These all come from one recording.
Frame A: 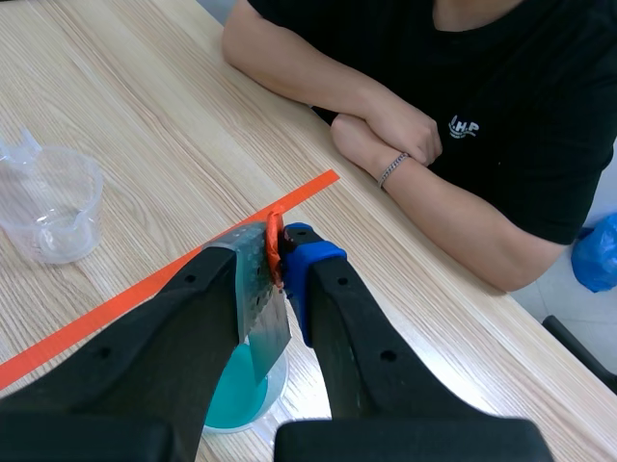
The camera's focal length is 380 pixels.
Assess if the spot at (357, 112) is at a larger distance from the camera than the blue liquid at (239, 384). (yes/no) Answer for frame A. yes
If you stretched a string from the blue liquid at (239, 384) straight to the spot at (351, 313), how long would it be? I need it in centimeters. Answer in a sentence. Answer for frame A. The real-world distance between the blue liquid at (239, 384) and the spot at (351, 313) is approximately 32.0 centimetres.
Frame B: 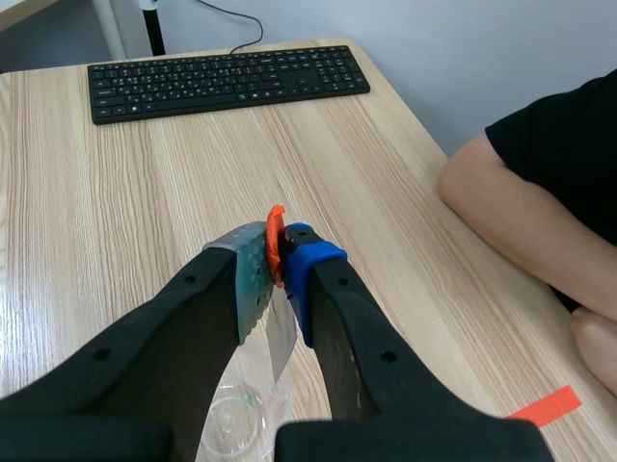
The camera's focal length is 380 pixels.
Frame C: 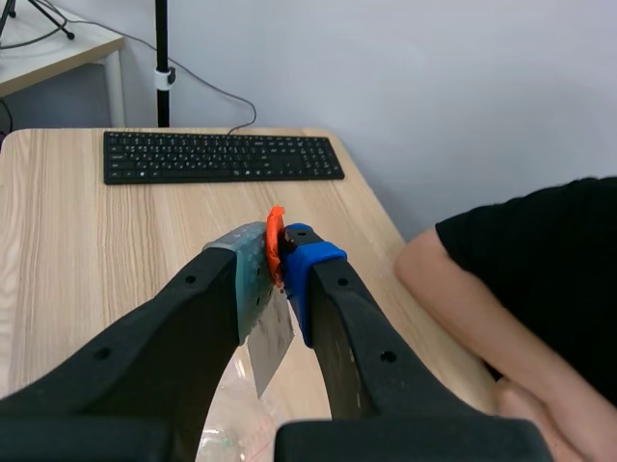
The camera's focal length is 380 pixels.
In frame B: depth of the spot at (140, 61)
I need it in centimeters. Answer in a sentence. The spot at (140, 61) has a depth from the camera of 56.3 centimetres.
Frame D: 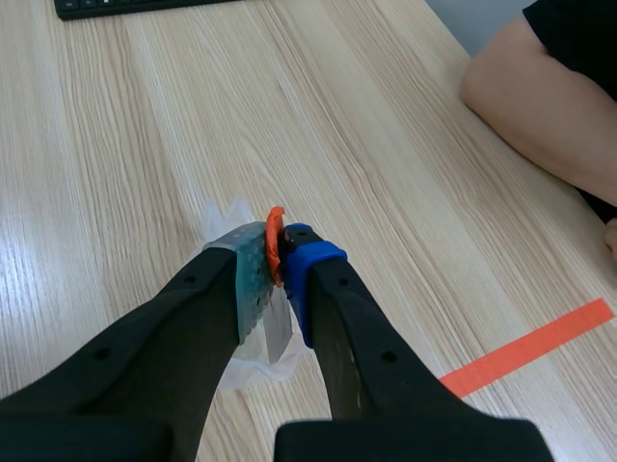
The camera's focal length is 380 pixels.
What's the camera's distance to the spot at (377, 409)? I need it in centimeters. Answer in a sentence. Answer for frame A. The spot at (377, 409) appears at a camera distance of 5.6 centimetres.
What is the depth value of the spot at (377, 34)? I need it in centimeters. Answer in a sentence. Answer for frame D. Looking through the camera, the spot at (377, 34) is about 47.9 centimetres away.
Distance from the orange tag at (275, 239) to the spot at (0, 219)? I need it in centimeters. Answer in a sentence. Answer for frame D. The orange tag at (275, 239) lies at a distance from the spot at (0, 219) of about 32.5 centimetres.
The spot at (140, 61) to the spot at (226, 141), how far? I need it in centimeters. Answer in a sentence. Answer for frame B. The segment joining the spot at (140, 61) and the spot at (226, 141) has a length of 19.9 centimetres.
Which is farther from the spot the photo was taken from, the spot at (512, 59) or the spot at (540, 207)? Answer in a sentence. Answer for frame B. Of the spot at (512, 59) and the spot at (540, 207), the camera is farther from the spot at (512, 59).
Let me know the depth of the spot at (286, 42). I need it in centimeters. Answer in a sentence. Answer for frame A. The camera sees the spot at (286, 42) at a depth of 53.2 centimetres.
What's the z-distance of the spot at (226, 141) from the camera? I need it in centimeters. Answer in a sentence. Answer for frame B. The camera is separated from the spot at (226, 141) by 51.8 centimetres.
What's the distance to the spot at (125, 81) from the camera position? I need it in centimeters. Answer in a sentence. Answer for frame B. Looking through the camera, the spot at (125, 81) is about 53.8 centimetres away.
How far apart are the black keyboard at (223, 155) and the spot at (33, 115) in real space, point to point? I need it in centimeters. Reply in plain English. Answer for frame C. Straight-line distance, the black keyboard at (223, 155) to the spot at (33, 115): 54.1 centimetres.
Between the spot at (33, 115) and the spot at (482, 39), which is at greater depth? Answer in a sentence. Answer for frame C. Looking at the spot at (33, 115) and the spot at (482, 39), the one further back is the spot at (33, 115).
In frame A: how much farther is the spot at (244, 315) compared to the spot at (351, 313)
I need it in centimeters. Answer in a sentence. How much farther the spot at (244, 315) is than the spot at (351, 313) from the camera: 3.4 centimetres.
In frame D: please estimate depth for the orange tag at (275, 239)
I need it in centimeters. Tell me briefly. The orange tag at (275, 239) sits 12.4 centimetres from the camera.
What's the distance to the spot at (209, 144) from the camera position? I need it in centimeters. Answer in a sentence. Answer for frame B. Along the camera's viewing axis, the spot at (209, 144) is 51.0 centimetres out.
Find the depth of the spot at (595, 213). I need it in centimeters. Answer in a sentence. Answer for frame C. The spot at (595, 213) lies at roughly 45.3 centimetres from the camera.
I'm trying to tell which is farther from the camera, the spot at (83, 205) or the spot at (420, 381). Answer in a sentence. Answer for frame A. From the camera's viewpoint, the farther of the spot at (83, 205) and the spot at (420, 381) is the spot at (83, 205).
